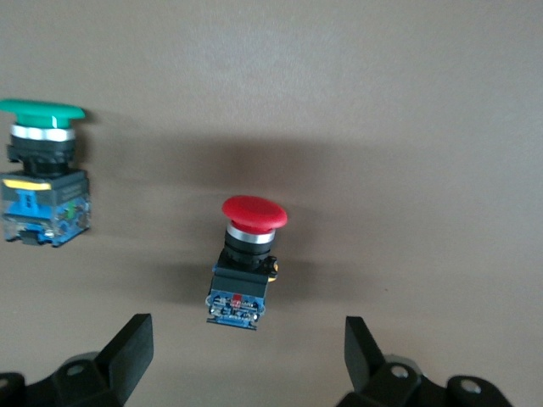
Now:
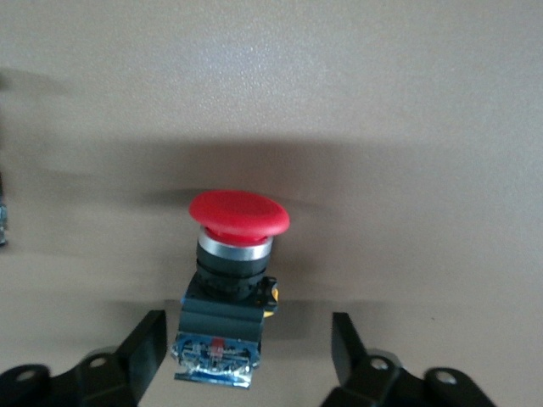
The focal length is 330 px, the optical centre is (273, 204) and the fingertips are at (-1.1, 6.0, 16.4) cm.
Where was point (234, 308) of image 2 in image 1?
[249, 274]
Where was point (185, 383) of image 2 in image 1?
[213, 325]
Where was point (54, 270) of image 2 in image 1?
[121, 247]
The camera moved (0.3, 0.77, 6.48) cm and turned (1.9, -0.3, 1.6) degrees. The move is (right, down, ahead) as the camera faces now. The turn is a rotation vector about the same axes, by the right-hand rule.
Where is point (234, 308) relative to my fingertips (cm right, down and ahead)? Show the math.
In image 1: (249, 274)
Lens distortion: small
Without the rotation = (249, 274) rotated by (-1.9, 0.3, -1.6) degrees = (253, 286)
Disparity in y = 286 - 308 = -22 px
Pixels from centre = 286 - 204 = 82 px
Depth = (focal length × move down - pixels from centre × move ahead) / disparity = (330 × 0.77 - 82 × 6.48) / (-22) = (254.1 - 531.36) / (-22) = -277.26 / (-22) = 12.6 cm
Right of the camera = (x - centre x) × depth / focal length = (234 - 273) × 12.6 / 330 = -1.5 cm
Down from the camera = (y - centre y) × depth / focal length = (308 - 204) × 12.6 / 330 = 4.0 cm
Offset = (right, down, depth) - fingertips = (-1.5, 4.0, 12.6) - (-1.1, 6.0, 16.4) = (-0.4, -2.0, -3.8) cm
Would the fingertips close on that exact spot? no
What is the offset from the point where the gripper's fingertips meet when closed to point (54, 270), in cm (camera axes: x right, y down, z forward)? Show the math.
In image 1: (121, 247)
Lens distortion: small
Without the rotation = (121, 247) rotated by (-1.9, 0.3, -1.6) degrees = (124, 262)
Disparity in x = 124 - 54 = 70 px
Pixels from centre = 124 - 273 = -149 px
Depth = (focal length × move right - pixels from centre × move ahead) / disparity = (330 × 0.3 - (-149) × 6.48) / 70 = (99 - (-965.52)) / 70 = 1064.52 / 70 = 15.2 cm
Right of the camera ≈ -10.3 cm
Down from the camera ≈ 3.0 cm
Offset = (right, down, depth) - fingertips = (-10.3, 3.0, 15.2) - (-1.1, 6.0, 16.4) = (-9.2, -3.0, -1.2) cm
Would the fingertips close on that exact spot? no
